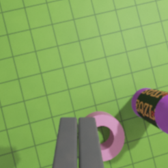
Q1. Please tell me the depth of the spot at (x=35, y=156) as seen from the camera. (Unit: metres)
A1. Approx. 0.237 m.

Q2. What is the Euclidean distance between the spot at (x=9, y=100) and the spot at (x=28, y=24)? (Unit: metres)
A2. Approx. 0.109 m.

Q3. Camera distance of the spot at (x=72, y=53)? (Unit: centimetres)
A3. Approx. 23.1 cm.

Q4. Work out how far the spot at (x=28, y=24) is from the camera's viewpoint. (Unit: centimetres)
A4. Approx. 22.0 cm.

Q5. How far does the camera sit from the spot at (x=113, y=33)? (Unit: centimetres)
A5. Approx. 23.6 cm.

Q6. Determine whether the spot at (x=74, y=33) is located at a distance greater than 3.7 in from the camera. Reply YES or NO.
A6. YES.

